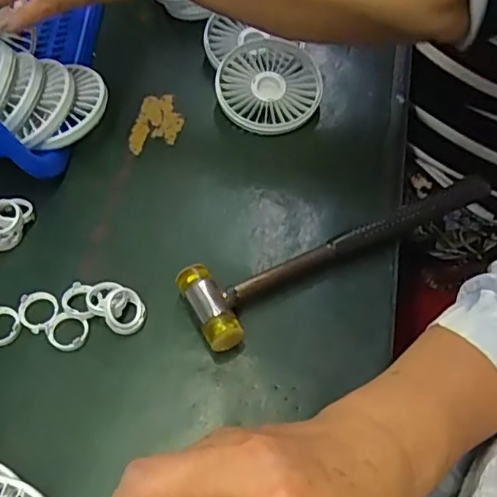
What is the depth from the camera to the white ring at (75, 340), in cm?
39.0
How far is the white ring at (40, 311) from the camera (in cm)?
40.0
